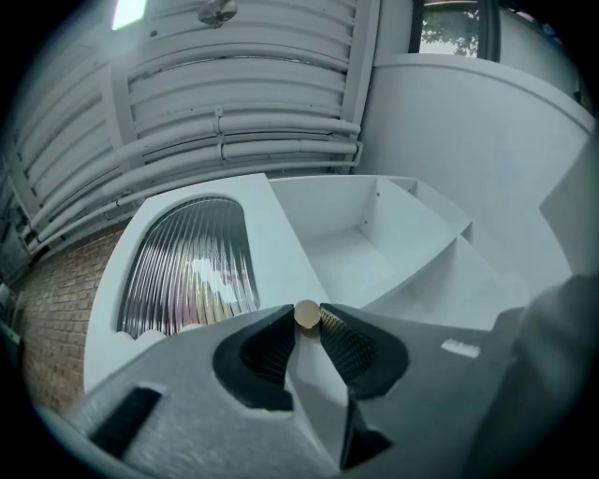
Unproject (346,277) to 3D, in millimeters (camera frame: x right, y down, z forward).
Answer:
(144, 132, 435)

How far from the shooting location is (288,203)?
15.53 inches

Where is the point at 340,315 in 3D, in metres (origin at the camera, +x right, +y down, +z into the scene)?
(0.025, 0.052, 0.083)

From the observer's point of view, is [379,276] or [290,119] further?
[290,119]

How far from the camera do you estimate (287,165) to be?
0.929 metres

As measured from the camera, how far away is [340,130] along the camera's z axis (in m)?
0.844

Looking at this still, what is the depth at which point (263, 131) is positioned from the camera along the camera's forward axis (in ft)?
3.239

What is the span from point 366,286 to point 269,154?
94.2 centimetres

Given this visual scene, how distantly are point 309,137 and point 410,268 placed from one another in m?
1.386

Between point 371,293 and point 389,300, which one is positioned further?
point 389,300

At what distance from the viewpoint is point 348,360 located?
6.7cm

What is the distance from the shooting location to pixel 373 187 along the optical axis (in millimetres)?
476

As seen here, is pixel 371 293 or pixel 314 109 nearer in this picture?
pixel 371 293

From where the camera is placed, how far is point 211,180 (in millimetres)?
806

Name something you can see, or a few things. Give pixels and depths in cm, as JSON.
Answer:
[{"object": "knob", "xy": [308, 313], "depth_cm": 10.2}]

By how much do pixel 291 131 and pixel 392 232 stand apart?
1.181 metres

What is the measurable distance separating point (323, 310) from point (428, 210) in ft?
1.436

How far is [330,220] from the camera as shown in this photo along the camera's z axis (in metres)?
0.511
